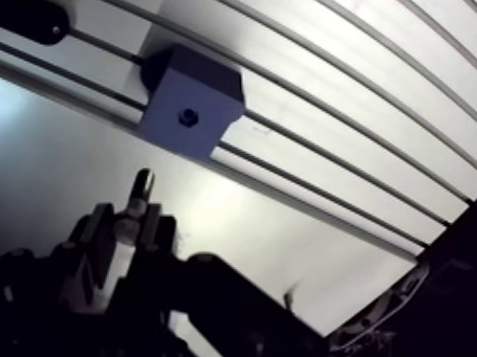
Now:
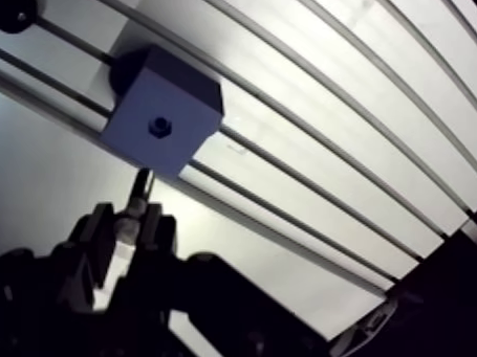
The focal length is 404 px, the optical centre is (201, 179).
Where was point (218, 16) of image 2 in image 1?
[231, 13]
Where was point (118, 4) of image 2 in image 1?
[142, 11]
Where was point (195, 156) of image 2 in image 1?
[223, 138]
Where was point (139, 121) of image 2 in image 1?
[170, 114]
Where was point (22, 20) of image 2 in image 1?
[57, 33]
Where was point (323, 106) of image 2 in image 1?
[337, 85]
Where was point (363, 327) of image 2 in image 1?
[397, 291]
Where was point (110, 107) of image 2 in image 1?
[144, 101]
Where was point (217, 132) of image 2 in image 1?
[242, 116]
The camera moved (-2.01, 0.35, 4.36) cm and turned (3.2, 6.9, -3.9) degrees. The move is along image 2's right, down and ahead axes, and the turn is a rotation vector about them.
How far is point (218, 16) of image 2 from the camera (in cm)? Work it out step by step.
Same point in image 1: (231, 13)
Lens distortion: too large to triangulate
Depth by eye ~ 33.4 cm
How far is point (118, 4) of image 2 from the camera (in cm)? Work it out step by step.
Same point in image 1: (142, 11)
Lens distortion: too large to triangulate
Depth by eye ~ 33.5 cm
